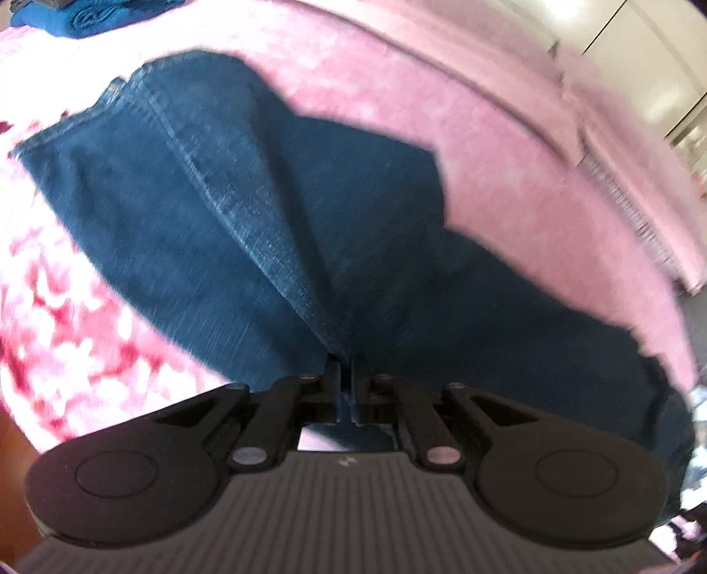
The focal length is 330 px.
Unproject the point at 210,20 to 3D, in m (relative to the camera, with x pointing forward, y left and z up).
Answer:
(0.313, 0.182, 0.362)

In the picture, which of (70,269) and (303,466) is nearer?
(303,466)

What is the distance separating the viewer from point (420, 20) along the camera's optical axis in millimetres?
429

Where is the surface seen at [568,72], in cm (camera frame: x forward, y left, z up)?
(42.7, -42.6, 41.4)

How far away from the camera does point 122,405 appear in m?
0.13

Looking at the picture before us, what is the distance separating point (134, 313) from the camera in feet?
0.48

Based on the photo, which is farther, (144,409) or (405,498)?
(144,409)

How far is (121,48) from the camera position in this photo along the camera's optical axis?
0.24 metres

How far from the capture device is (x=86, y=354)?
12.8 cm

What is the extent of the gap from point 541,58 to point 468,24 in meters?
0.15

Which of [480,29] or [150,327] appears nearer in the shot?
[150,327]

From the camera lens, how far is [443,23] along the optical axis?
1.395 ft

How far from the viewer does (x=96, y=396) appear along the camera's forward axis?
0.402 feet

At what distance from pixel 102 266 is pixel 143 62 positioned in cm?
25.4

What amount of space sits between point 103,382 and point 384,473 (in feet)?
0.47

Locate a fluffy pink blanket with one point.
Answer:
(507, 176)

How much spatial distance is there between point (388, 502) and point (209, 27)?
0.48 meters

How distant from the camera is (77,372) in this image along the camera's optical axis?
4.81 inches
